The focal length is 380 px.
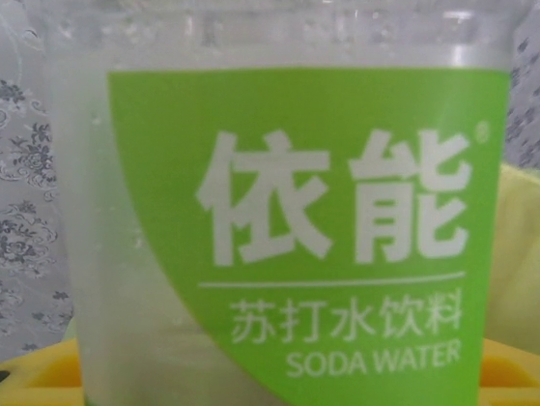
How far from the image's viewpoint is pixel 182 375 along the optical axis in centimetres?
5.2

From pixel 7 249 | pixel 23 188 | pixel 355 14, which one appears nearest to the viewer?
pixel 355 14

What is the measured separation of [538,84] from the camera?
393 mm

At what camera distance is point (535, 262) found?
0.214m

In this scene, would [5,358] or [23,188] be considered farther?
[5,358]

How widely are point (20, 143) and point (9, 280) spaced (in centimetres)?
13.8

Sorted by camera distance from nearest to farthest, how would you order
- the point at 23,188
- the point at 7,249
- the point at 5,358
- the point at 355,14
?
the point at 355,14
the point at 23,188
the point at 7,249
the point at 5,358

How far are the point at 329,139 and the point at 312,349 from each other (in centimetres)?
2.7

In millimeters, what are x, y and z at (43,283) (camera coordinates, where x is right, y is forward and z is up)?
(-193, 326, -69)

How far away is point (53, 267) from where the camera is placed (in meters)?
0.318

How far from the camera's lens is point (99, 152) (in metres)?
0.050

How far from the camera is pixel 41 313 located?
35.2 centimetres

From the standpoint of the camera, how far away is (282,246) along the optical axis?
0.050 m

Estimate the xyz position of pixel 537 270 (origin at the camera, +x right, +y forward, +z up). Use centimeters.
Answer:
(15.5, 21.4, -3.9)

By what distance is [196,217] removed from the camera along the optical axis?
0.050m

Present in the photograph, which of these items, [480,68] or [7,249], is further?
[7,249]

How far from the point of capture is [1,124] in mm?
220

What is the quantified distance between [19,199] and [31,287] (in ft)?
0.335

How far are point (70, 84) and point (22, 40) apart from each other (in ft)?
0.617

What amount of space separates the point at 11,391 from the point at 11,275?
11.76 inches

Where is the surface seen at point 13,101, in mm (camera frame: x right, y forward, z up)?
(-146, 214, 57)

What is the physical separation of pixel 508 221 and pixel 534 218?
0.015m
